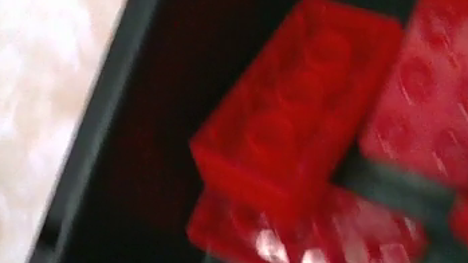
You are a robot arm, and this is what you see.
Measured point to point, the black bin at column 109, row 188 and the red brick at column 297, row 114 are 58 mm apart.
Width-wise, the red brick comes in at 38 mm.
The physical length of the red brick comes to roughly 70 mm.
